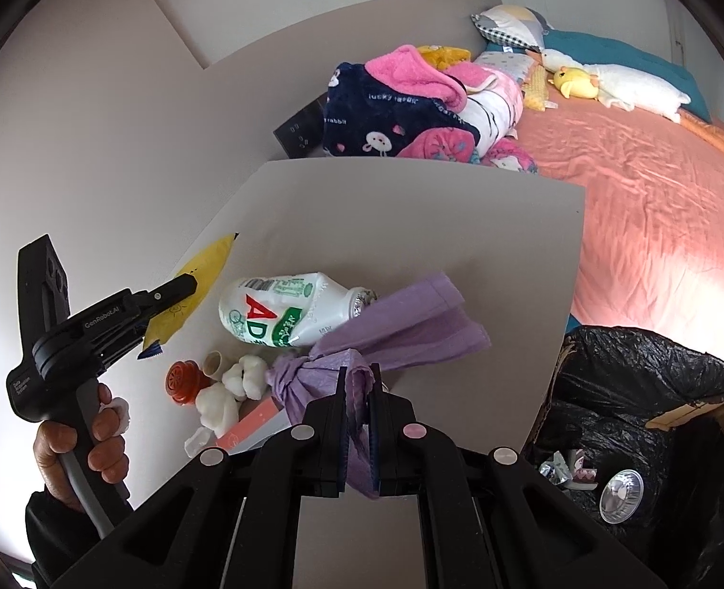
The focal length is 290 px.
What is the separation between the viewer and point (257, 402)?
0.665 ft

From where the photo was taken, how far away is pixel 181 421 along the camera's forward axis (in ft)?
0.755

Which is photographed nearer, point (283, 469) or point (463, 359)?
point (283, 469)

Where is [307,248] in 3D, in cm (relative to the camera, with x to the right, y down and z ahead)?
(-5.5, -4.7, 29.0)

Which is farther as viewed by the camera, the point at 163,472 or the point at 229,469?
the point at 163,472

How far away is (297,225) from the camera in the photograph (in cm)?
31.9

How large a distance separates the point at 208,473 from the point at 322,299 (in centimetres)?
14.6

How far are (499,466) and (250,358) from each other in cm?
19.6

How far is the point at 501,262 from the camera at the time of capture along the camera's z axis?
0.202 meters

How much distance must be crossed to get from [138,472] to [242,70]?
60.7 centimetres

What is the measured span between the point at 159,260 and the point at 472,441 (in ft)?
1.525

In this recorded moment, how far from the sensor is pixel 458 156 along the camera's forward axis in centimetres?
37.6

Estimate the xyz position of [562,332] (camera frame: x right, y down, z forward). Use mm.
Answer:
(132, 24, 158)

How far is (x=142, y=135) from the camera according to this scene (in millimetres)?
284

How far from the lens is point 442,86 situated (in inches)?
14.72

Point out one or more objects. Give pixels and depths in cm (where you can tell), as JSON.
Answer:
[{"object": "pink box", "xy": [254, 419], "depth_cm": 18.3}, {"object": "white bottle", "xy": [282, 309], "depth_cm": 21.4}, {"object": "purple plastic bag", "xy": [406, 319]}, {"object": "packet", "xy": [206, 267], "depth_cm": 23.0}, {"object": "bed", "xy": [645, 171]}, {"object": "black-lined trash box", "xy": [645, 401]}]

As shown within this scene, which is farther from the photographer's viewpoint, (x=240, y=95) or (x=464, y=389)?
(x=240, y=95)

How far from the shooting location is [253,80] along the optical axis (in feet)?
1.265
